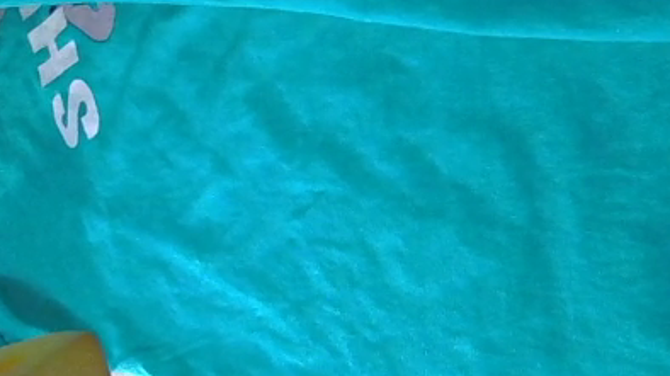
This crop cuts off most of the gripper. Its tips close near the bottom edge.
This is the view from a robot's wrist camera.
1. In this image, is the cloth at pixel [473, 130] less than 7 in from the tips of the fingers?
yes
